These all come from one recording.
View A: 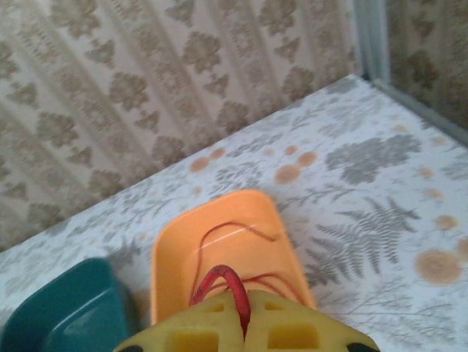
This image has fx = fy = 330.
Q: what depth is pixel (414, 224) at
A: Approximately 368 millimeters
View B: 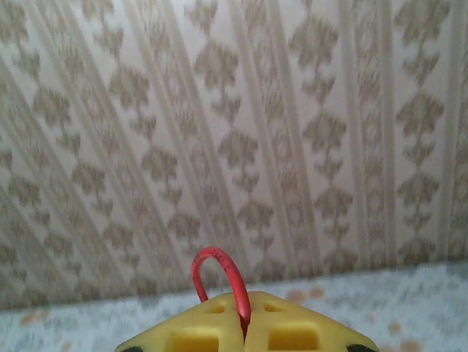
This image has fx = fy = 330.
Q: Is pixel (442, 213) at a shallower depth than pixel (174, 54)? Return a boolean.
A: False
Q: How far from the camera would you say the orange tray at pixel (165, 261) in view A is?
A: Approximately 411 millimeters
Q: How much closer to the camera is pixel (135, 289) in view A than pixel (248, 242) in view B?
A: 173 millimeters
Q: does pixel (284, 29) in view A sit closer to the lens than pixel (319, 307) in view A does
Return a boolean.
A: False
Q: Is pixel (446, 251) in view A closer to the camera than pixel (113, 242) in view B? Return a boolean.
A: True
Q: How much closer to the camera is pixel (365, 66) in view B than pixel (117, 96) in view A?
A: 98 millimeters
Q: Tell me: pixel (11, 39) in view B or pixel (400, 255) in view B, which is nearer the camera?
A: Pixel (11, 39) in view B
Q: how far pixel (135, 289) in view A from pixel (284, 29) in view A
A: Approximately 482 millimeters
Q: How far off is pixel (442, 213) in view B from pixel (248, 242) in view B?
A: Approximately 350 millimeters
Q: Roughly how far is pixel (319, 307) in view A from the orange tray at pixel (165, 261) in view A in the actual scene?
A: Approximately 193 millimeters
